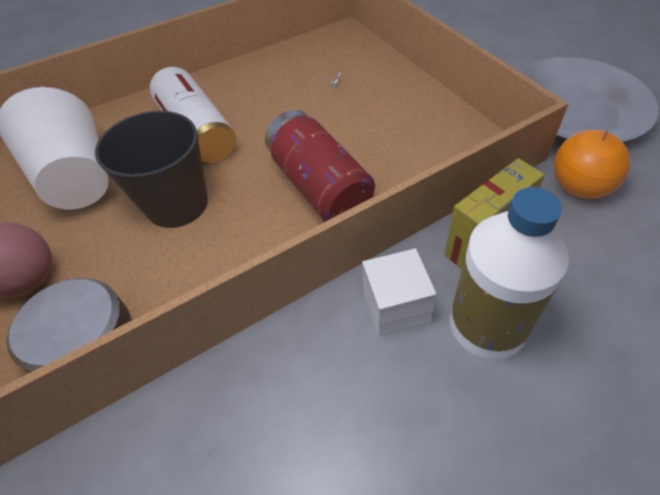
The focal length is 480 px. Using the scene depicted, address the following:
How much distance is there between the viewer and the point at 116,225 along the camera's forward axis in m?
0.501

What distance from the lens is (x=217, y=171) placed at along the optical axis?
1.771ft

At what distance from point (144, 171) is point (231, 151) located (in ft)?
0.308

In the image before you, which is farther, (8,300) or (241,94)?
(241,94)

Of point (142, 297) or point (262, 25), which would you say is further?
point (262, 25)

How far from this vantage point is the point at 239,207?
19.86 inches

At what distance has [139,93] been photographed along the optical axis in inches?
25.18

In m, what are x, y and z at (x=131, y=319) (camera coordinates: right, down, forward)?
(-0.171, 0.062, 0.427)

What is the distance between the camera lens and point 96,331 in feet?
1.269

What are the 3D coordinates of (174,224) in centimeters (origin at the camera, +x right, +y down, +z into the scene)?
(-15.4, -2.3, 48.8)

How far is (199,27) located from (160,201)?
29.7cm

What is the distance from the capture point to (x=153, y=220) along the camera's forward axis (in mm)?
487

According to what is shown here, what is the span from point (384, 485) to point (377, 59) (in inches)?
21.16

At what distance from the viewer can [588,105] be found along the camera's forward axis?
567mm

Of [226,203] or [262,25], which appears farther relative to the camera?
[262,25]

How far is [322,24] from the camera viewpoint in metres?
0.714

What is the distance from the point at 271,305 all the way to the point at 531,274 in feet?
0.720
